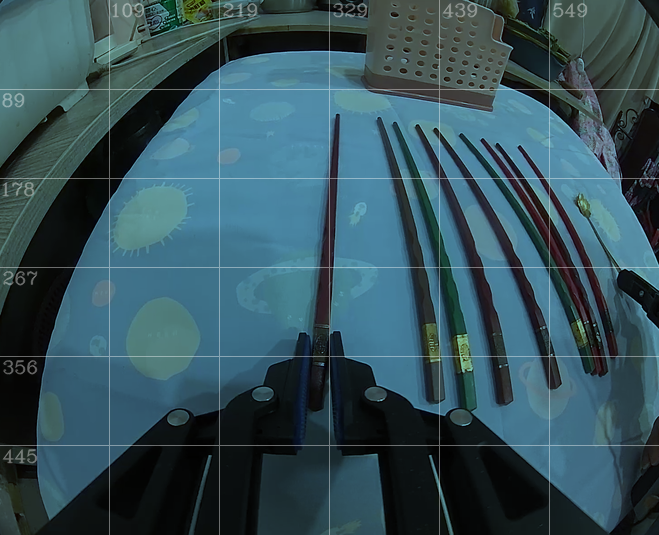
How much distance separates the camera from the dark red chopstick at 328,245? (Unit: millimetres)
157 mm
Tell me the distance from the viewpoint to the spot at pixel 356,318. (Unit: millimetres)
137 mm
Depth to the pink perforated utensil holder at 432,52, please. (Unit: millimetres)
230 mm
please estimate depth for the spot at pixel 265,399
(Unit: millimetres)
70 mm
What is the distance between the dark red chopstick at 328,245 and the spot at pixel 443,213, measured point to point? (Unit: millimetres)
86 mm
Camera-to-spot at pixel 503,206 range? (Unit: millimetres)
187 mm
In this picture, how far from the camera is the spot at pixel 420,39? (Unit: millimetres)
218 mm
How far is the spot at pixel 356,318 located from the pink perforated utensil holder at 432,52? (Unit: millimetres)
306 mm
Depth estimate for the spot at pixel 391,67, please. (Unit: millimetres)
255 mm
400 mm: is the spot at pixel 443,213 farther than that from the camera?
no
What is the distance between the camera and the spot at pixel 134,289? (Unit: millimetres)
137 mm
